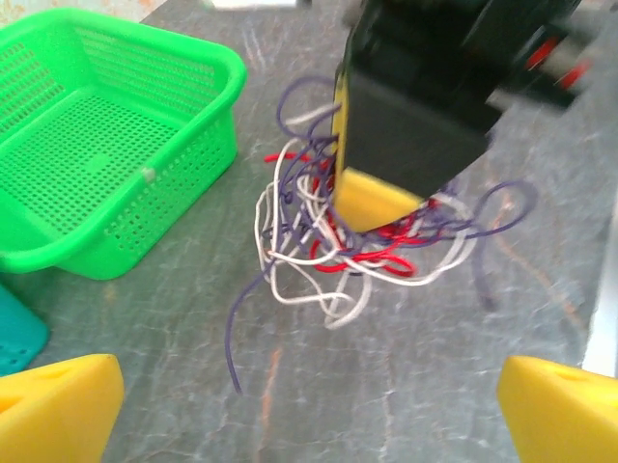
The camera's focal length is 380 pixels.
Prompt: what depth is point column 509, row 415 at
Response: About 90 mm

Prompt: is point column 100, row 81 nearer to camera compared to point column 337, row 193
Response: No

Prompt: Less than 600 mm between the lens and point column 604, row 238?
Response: Yes

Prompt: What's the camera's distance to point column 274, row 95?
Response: About 462 mm

